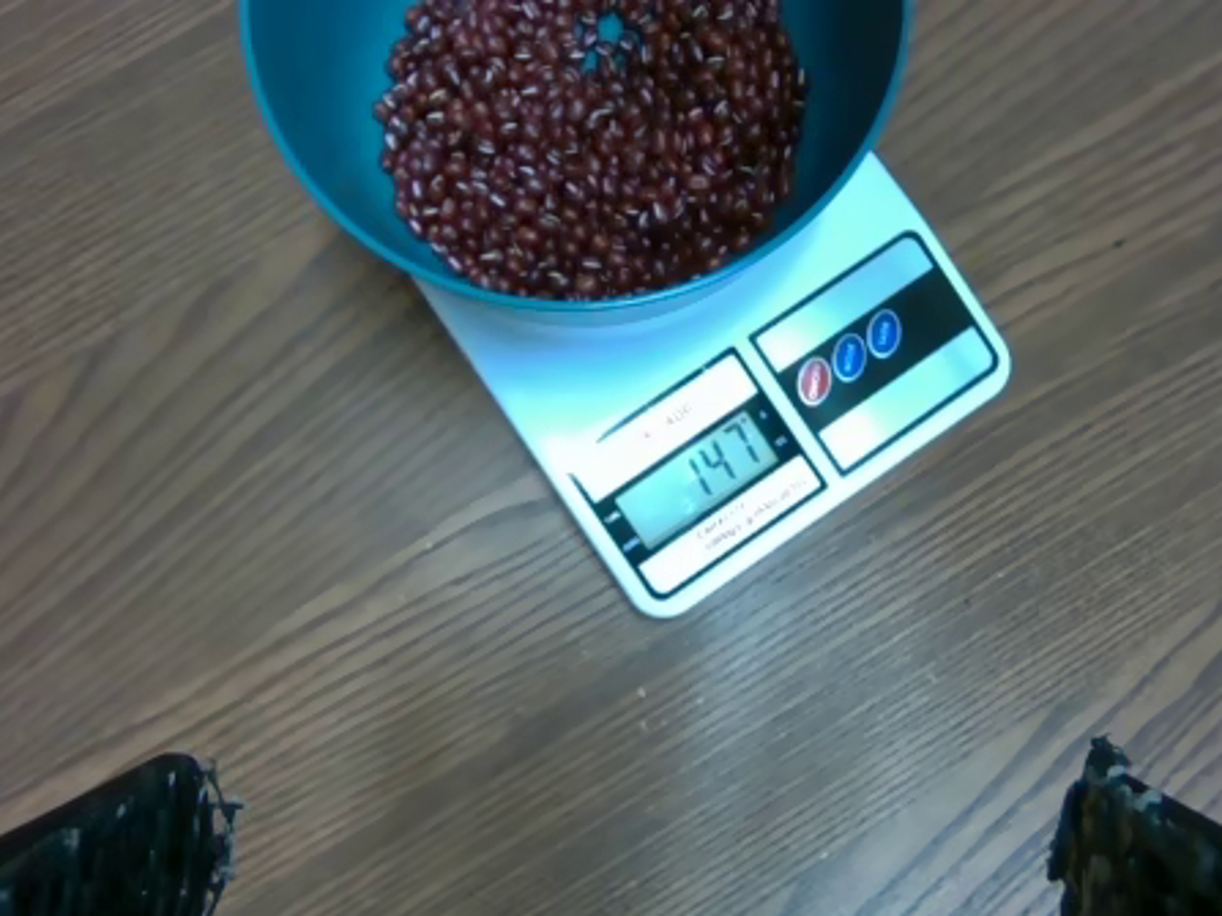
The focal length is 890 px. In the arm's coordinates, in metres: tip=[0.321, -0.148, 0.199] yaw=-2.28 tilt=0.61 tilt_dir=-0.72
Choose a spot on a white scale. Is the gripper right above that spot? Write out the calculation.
White scale: pixel (714, 414)
Going straight down, the gripper lands at: (639, 689)
Gap right in the image ≈ 0.023 m
Gap up in the image ≈ 0.090 m
Image right, in the arm's axes = (cos(yaw), sin(yaw)) = (cos(-2.28), sin(-2.28)) = (-0.651, -0.759)
Image up, in the arm's axes = (-sin(yaw), cos(yaw)) = (0.759, -0.651)
Move = gap right × image right + gap up × image up = 0.023 × (-0.651, -0.759) + 0.090 × (0.759, -0.651) = (0.053, -0.076) m
Goal = tip + move = (0.321, -0.148) + (0.053, -0.076) = (0.374, -0.224) m
Distance to move = √(0.053² + (-0.076)²) = 0.093 m
Lined up (within 0.02 m)? 0.093 ≥ 0.02, so no
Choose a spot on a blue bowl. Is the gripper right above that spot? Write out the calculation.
Blue bowl: pixel (321, 42)
Going straight down, the gripper lands at: (639, 689)
Gap right in the image ≈ -0.091 m
Gap up in the image ≈ 0.180 m
Image right, in the arm's axes = (cos(yaw), sin(yaw)) = (cos(-2.28), sin(-2.28)) = (-0.651, -0.759)
Image up, in the arm's axes = (-sin(yaw), cos(yaw)) = (0.759, -0.651)
Move = gap right × image right + gap up × image up = -0.091 × (-0.651, -0.759) + 0.180 × (0.759, -0.651) = (0.196, -0.048) m
Goal = tip + move = (0.321, -0.148) + (0.196, -0.048) = (0.517, -0.196) m
Distance to move = √(0.196² + (-0.048)²) = 0.202 m
Lined up (within 0.02 m)? 0.202 ≥ 0.02, so no
